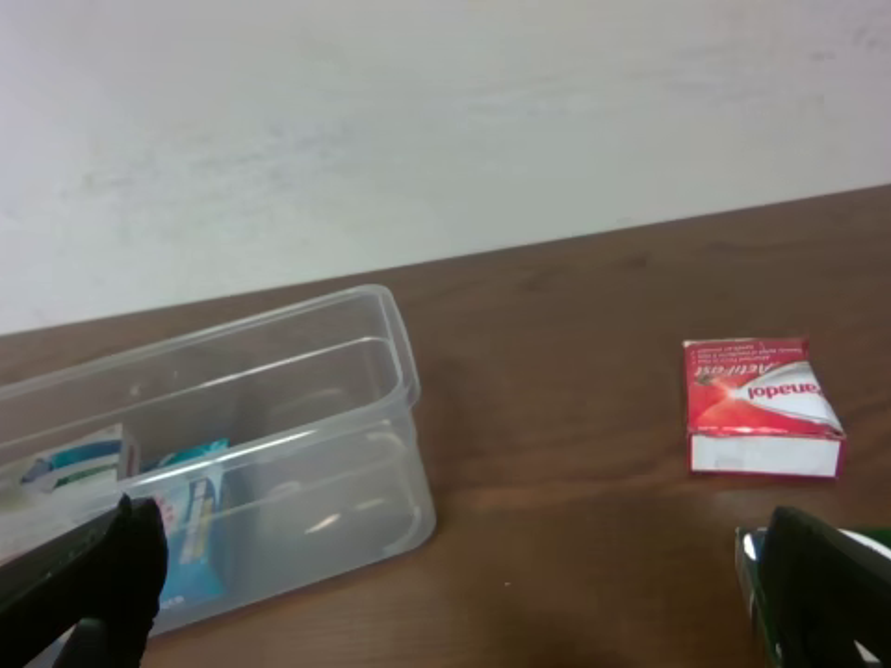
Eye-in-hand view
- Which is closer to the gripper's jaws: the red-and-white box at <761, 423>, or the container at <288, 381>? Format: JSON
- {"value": "red-and-white box"}
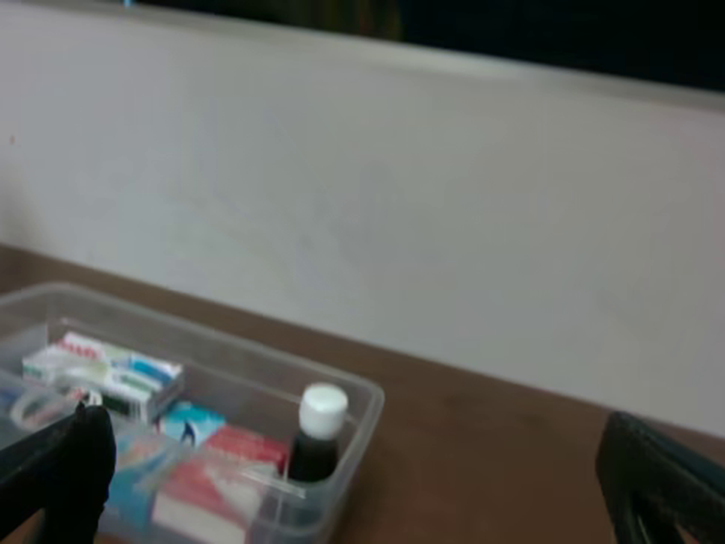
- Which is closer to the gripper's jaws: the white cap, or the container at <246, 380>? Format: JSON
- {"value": "white cap"}
